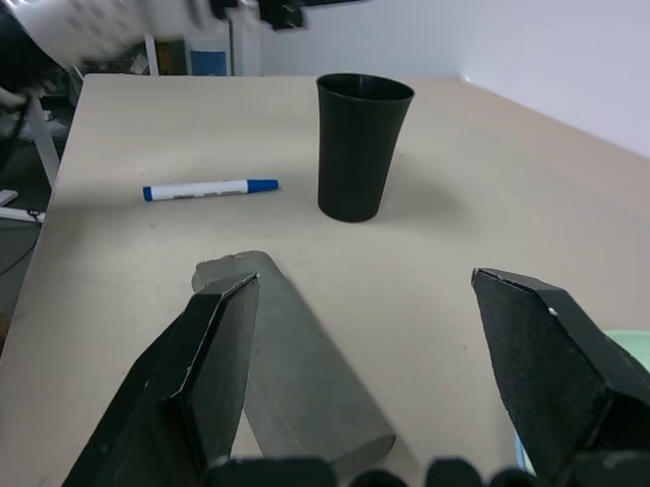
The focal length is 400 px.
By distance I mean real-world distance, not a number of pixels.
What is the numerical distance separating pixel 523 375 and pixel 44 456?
0.21m

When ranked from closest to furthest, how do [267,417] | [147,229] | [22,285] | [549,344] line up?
[549,344] < [267,417] < [22,285] < [147,229]

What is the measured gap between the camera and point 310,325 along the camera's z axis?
0.23 metres

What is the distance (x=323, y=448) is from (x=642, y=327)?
0.27m

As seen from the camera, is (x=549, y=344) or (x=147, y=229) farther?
(x=147, y=229)

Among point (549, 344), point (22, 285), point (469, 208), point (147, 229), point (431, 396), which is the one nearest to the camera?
point (549, 344)

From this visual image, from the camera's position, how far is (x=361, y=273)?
310mm

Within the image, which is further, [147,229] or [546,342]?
[147,229]

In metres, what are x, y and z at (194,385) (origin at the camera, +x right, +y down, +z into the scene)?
(-0.019, 0.022, 0.062)

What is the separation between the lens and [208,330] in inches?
2.78

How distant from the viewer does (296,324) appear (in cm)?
23.3

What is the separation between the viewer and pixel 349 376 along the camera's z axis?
204mm

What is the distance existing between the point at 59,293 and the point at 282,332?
0.16m

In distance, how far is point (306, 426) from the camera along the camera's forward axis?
18.1 cm

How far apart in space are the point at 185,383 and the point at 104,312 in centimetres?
22.6

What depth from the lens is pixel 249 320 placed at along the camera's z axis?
3.78 inches

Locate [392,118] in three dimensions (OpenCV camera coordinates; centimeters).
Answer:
(5.6, -9.4, 30.0)

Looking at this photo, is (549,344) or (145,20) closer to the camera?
(549,344)

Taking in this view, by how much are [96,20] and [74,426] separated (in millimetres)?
245

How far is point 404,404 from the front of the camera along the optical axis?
0.728ft

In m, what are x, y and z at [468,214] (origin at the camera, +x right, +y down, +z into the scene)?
(0.152, -0.029, 0.401)

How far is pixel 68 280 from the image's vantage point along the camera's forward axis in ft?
0.90

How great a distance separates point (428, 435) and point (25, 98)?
1.159 feet
